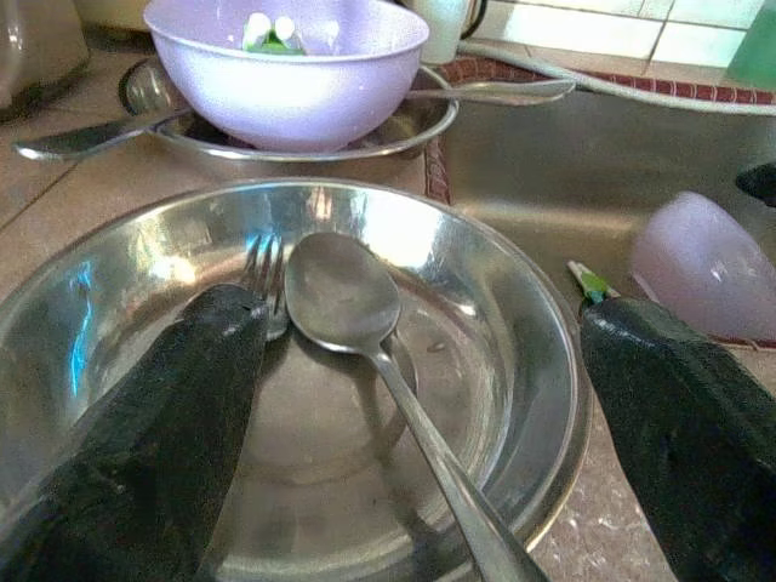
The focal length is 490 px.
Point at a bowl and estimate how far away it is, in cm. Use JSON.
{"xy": [313, 102], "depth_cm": 21.4}
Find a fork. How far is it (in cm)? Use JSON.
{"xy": [262, 272], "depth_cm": 18.3}
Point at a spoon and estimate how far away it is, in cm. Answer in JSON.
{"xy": [343, 303], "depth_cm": 17.3}
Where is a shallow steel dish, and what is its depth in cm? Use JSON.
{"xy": [335, 497], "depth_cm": 13.4}
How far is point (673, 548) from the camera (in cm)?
7.1
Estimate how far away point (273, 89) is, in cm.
20.6
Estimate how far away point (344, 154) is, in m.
0.202
